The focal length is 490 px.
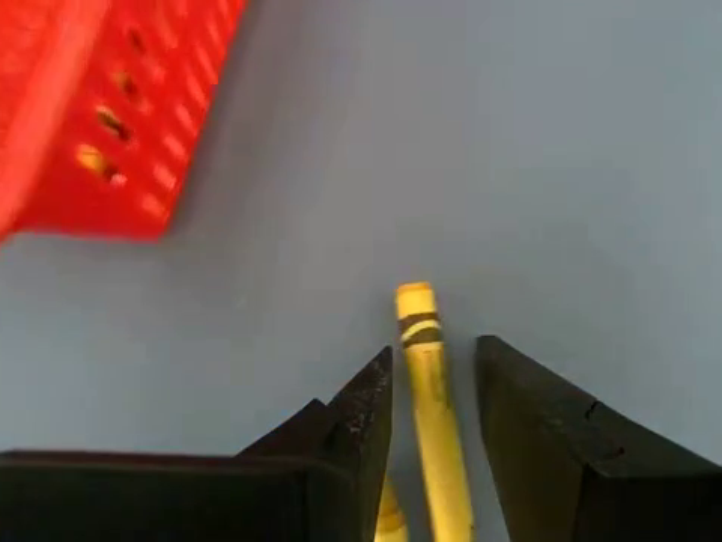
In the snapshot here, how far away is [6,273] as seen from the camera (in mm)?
121

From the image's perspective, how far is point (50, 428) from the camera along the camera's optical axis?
11.3 cm

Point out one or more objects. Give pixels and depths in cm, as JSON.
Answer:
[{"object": "yellow crayon", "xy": [417, 307], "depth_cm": 10.4}]

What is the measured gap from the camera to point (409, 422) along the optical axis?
107 mm

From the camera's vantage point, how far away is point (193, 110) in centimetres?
11.0

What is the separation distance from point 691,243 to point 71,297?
0.148 meters

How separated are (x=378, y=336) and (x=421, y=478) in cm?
3.2

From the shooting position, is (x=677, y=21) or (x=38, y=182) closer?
(x=38, y=182)

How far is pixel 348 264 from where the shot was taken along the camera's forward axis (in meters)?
0.115

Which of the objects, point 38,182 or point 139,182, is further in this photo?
point 139,182

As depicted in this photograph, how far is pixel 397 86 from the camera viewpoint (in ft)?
0.404

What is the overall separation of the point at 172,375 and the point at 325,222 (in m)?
0.050

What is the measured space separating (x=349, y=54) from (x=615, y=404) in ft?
0.347

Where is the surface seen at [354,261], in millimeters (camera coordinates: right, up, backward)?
(-1, 2, -116)

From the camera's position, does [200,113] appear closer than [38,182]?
No

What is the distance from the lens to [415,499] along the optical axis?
0.342ft

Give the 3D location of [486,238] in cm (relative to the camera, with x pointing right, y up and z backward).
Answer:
(3.0, 0.8, -11.4)

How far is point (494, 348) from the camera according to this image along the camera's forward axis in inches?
3.89
